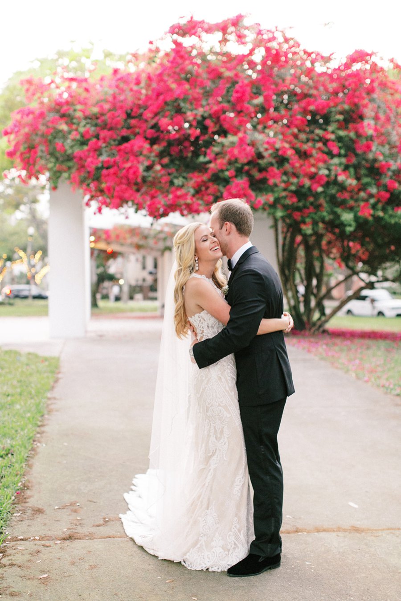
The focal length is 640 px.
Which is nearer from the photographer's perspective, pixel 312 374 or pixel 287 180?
pixel 312 374

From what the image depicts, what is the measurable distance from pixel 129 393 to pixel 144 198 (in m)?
5.34

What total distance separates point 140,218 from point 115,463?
17636 mm

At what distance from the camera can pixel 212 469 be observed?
12.1ft

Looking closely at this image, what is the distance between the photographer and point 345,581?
3.40 metres

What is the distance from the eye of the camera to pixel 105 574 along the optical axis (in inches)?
135

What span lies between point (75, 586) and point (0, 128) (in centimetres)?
2277

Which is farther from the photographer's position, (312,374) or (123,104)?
(123,104)

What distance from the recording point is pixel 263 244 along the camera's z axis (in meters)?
16.3

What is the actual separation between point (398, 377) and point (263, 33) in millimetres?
7249

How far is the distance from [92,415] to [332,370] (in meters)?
4.73

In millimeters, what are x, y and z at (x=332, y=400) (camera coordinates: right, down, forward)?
(1712, 1299, 8250)

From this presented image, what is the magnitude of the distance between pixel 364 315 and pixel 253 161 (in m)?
22.9

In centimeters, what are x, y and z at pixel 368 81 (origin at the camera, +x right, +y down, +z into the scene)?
(331, -431, 1253)

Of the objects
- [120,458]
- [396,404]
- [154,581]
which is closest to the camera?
[154,581]

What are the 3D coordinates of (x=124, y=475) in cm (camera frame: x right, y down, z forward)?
(-62, 143, 520)

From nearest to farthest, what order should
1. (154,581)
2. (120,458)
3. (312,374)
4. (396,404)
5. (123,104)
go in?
(154,581) → (120,458) → (396,404) → (312,374) → (123,104)

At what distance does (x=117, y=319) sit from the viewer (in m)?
25.7

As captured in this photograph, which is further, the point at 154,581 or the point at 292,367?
the point at 292,367

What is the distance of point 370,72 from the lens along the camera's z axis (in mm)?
12695

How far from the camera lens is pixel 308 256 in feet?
54.1

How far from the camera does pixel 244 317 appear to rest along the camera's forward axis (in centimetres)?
346

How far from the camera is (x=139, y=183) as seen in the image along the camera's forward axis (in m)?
12.7
